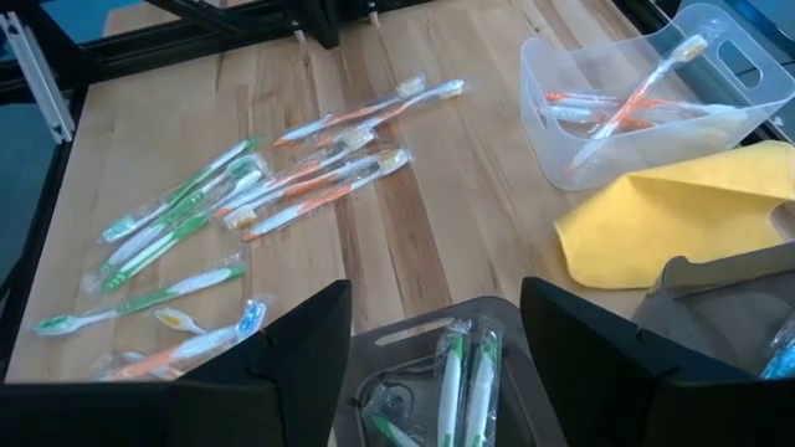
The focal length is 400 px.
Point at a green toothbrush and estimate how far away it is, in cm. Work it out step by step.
Position in the image: (142, 216)
Edge pixels: (101, 241), (256, 142)
Size in the image = √((256 − 101)² + (241 − 142)²) = 184 px
Actual size ≈ 18.9 cm
Depth = focal length × actual size / size in the image = 400 × 18.9 / 184 = 41.1 cm
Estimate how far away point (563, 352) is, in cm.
8.2
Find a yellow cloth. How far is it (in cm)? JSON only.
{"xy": [688, 209], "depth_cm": 34.8}
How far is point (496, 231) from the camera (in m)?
0.376
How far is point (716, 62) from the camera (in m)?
0.390
